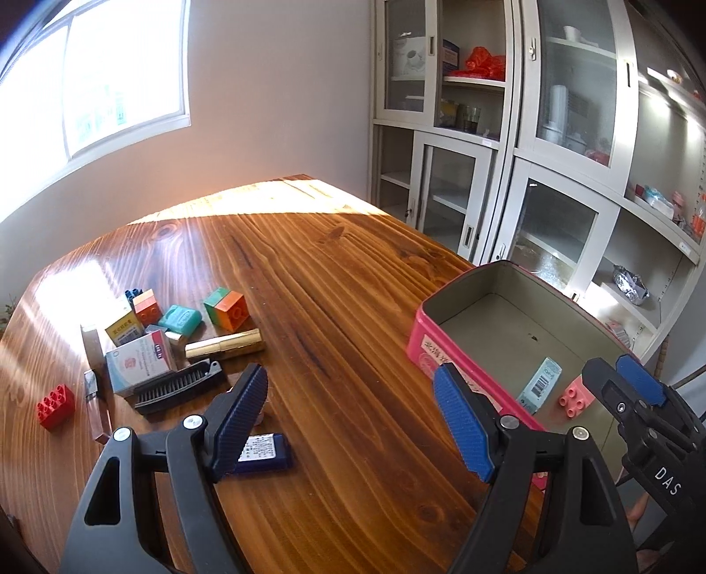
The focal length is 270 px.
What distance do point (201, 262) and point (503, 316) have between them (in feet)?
1.467

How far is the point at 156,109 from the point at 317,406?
141.7 cm

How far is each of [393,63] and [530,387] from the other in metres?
1.594

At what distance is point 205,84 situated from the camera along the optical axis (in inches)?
31.44

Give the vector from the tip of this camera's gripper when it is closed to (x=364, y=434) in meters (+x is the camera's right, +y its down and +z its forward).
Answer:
(0.013, 0.076, 0.067)

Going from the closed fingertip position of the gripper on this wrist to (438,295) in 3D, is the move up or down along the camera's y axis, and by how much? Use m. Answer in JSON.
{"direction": "up", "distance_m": 0.035}

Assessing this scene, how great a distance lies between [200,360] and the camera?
231 millimetres

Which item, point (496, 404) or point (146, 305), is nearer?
point (496, 404)

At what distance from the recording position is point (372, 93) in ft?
3.929

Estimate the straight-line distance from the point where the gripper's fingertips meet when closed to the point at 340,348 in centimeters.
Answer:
13.8

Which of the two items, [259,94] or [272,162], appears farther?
[272,162]

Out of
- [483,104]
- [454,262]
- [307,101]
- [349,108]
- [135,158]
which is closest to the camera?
[454,262]

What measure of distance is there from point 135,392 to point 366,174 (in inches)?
62.26

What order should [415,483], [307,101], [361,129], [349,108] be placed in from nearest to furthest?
[415,483], [307,101], [349,108], [361,129]

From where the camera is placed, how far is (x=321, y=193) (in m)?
0.635

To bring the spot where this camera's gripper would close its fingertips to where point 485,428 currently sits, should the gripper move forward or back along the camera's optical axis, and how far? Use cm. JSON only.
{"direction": "back", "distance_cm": 6.2}

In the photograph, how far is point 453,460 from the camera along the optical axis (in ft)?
0.574

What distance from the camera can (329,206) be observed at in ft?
1.848

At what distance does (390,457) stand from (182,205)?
0.759 metres

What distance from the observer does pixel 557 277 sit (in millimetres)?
807

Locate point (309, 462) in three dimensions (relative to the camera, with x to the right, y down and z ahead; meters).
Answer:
(-0.029, 0.127, 0.177)

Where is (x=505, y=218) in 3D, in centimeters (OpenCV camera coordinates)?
(61.2, -29.9, 90.6)

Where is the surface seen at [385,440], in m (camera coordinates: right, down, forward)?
(0.029, 0.115, 0.193)

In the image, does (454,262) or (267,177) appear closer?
(454,262)

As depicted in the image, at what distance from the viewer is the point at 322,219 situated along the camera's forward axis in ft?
1.670

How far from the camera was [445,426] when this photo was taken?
20.0 centimetres

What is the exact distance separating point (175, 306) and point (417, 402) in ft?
0.949
